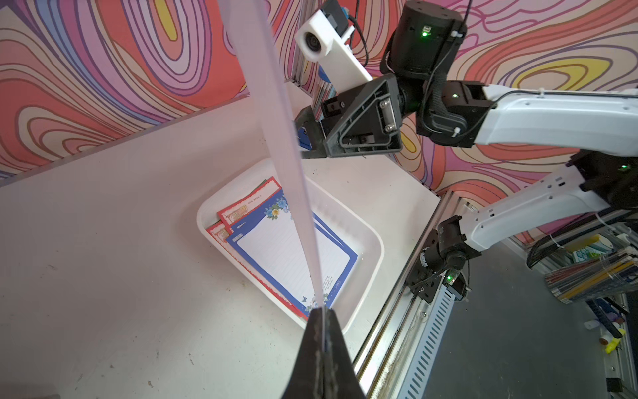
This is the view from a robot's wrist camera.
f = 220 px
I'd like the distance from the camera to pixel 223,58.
Approximately 68.7 cm.

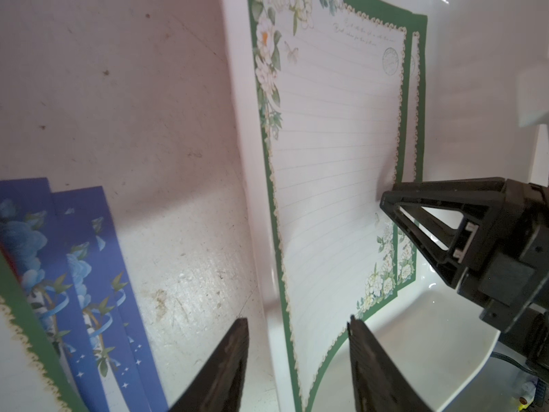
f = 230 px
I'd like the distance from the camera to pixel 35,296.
Approximately 12.8 cm.

